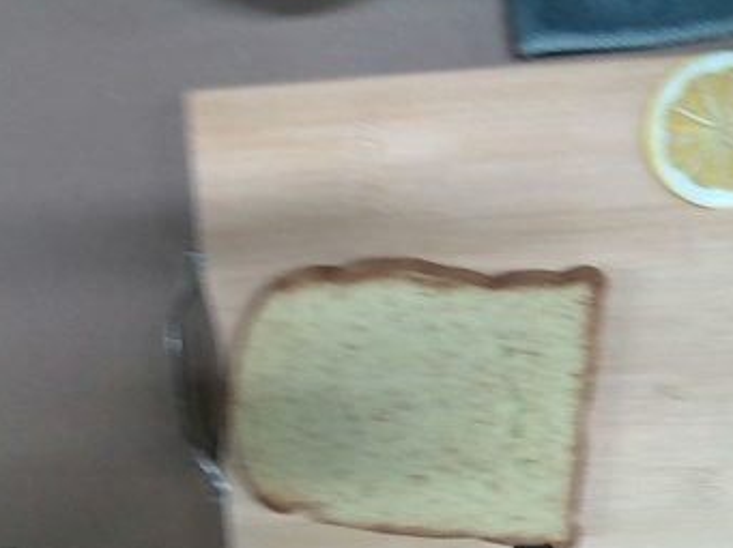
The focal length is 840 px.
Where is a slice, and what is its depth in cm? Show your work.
Location: (409, 394)
Edges: (233, 377), (584, 408)
Size in the image = sqrt((584 - 233)^2 + (408 - 377)^2) = 352 px
Real size: about 13.9 cm
Distance = focal length * real size / size in the image = 840 * 13.9 / 352 = 33.2 cm
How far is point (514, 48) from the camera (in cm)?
32.5
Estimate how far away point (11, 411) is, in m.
0.369
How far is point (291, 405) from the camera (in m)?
0.333
